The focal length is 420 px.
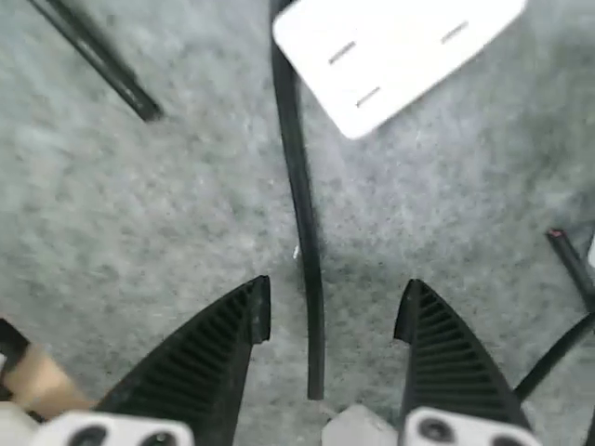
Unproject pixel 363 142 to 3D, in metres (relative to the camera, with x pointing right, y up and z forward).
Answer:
(0.016, 0.023, 0.119)

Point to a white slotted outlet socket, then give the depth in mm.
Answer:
(399, 46), 89 mm

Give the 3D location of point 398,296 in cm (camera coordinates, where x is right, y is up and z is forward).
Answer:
(3.1, -2.5, 14.2)

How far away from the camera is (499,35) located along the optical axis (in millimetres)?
109

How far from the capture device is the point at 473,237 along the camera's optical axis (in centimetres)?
13.3

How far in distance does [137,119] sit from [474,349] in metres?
0.104

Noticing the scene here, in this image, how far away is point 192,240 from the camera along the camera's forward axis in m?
0.130

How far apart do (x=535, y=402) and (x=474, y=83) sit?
12.7cm

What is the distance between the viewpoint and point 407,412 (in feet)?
0.259

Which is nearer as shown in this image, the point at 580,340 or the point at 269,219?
the point at 269,219

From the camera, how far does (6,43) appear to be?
0.347 ft

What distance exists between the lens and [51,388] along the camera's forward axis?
153 millimetres

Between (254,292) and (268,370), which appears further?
(268,370)

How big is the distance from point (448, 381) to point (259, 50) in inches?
3.56

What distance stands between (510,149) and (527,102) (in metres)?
0.013

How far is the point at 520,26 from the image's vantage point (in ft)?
0.355

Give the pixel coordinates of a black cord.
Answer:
(302, 214)

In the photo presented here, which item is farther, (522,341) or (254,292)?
(522,341)

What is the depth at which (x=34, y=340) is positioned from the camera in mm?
145
